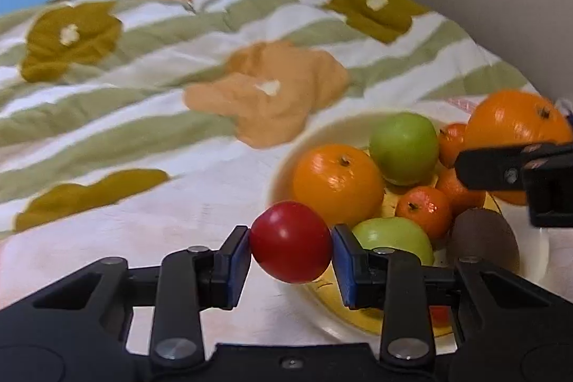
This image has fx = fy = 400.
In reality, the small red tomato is 3.2 centimetres wide.
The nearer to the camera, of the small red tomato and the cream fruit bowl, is the small red tomato.
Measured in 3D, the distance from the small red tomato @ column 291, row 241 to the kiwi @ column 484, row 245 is 14.3 centimetres.
